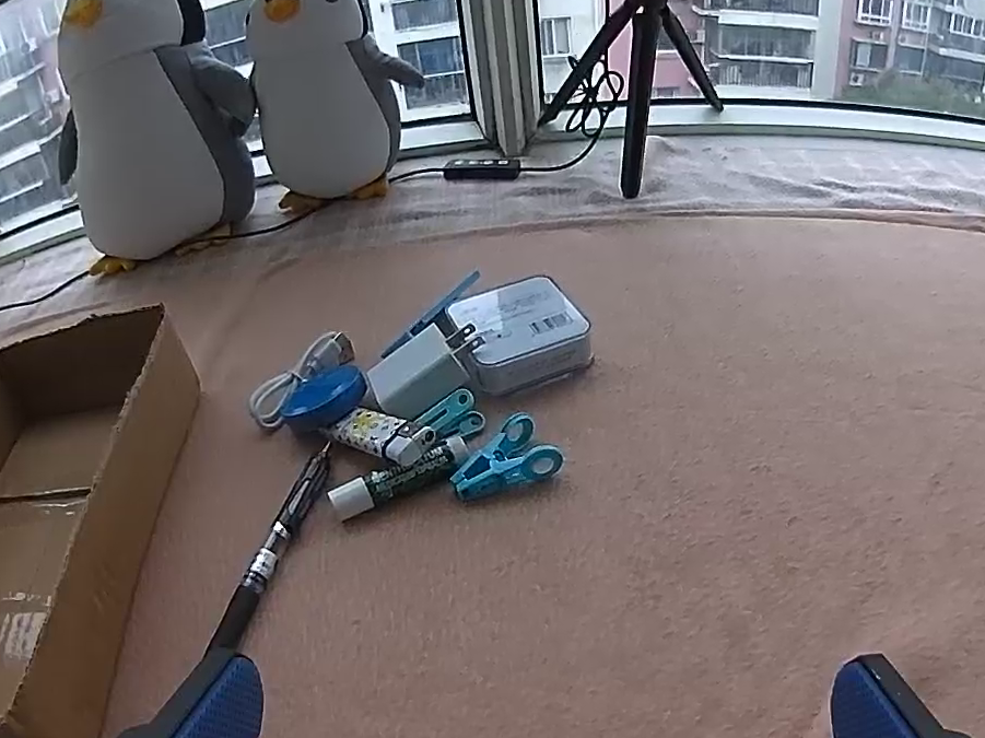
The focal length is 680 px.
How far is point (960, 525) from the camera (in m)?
0.289
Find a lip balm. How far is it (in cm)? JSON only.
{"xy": [391, 483], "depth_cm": 31.6}
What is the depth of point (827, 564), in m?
0.284
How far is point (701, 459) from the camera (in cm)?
33.1
